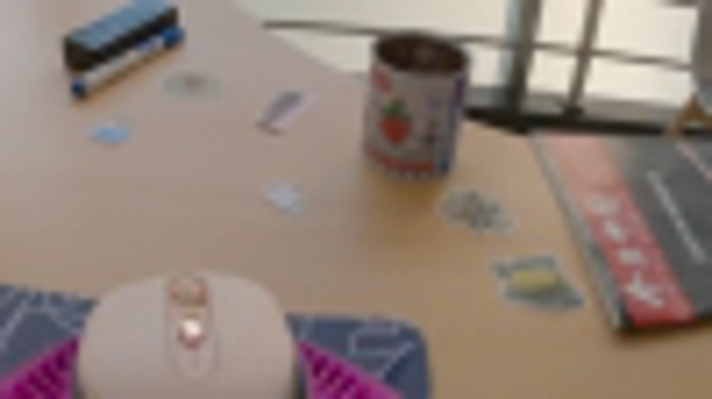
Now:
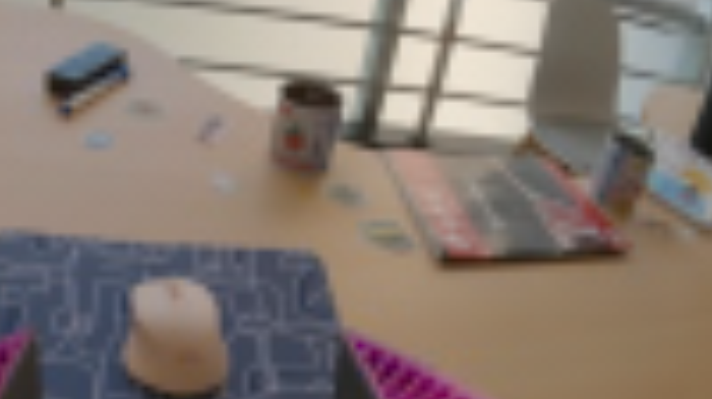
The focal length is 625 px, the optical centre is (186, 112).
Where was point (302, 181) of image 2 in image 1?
[410, 190]
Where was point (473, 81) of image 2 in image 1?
[628, 38]
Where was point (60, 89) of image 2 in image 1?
[77, 60]
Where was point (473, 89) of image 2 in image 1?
[628, 46]
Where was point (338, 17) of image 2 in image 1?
out of view
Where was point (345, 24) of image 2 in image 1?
out of view
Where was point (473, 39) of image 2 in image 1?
out of view
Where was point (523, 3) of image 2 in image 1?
out of view
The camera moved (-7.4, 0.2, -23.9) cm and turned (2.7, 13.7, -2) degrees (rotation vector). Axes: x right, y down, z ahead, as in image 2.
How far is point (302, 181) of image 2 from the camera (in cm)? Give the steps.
Same point in image 1: (410, 190)
Lens distortion: too large to triangulate
Depth by eye ≈ 67.7 cm
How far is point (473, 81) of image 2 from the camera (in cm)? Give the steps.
Same point in image 1: (628, 38)
Lens distortion: too large to triangulate
Depth by eye ≈ 208.9 cm
